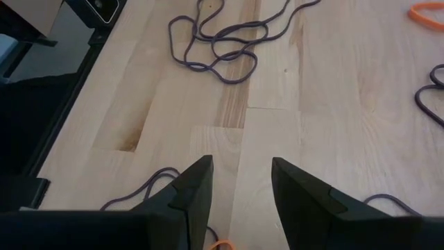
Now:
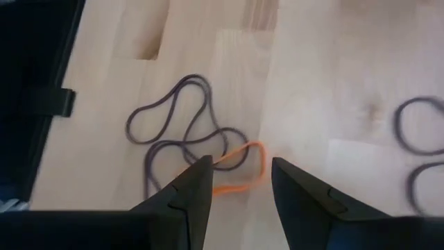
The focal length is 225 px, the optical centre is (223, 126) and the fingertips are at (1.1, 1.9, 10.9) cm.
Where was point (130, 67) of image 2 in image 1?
[108, 158]
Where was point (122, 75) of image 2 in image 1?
[99, 165]
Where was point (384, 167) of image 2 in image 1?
out of view
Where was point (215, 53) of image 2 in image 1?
[190, 146]
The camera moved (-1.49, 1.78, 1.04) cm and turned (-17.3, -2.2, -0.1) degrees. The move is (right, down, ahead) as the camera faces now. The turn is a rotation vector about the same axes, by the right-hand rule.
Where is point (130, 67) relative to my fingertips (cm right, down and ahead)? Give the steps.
In image 1: (108, 158)
Lens distortion: small, but the shift is too small to rely on once the turn is undone
Estimated depth ≈ 19.3 cm
Right of the camera = (x - centre x) × depth / focal length = (130 - 223) × 19.3 / 225 = -8.0 cm
Down from the camera = (y - centre y) × depth / focal length = (67 - 126) × 19.3 / 225 = -5.1 cm
From the fingertips = (right, down, depth) - fingertips = (-8.0, -5.1, 19.3) - (1.1, 1.9, 10.9) = (-9.1, -7.0, 8.4) cm
Would closing now pinch that exact spot? no
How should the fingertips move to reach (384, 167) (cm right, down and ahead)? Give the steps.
In image 1: out of view, so can't triangulate
Estimated depth ≈ 14.3 cm
Right of the camera ≈ 10.4 cm
Down from the camera ≈ 2.6 cm
From the fingertips = (right, down, depth) - fingertips = (10.4, 2.6, 14.3) - (1.1, 1.9, 10.9) = (9.3, 0.7, 3.4) cm
Would closing now pinch that exact spot? no
